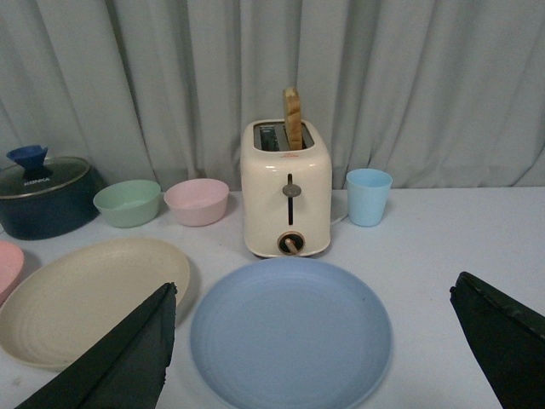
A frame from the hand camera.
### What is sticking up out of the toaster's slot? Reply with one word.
Bread

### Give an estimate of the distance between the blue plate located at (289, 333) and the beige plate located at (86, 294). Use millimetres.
287

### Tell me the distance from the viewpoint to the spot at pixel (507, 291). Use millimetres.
456

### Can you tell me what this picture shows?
A cream toaster with a slice of bread in it stands on a white table among plates, bowls, a blue cup and a dark lidded pot, with grey curtains behind and black gripper fingers in the foreground.

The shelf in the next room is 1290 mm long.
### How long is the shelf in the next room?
1290 mm

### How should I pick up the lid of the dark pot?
By the knob on top

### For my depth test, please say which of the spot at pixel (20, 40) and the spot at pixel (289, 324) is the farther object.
spot at pixel (20, 40)

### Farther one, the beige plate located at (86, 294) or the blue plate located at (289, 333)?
beige plate

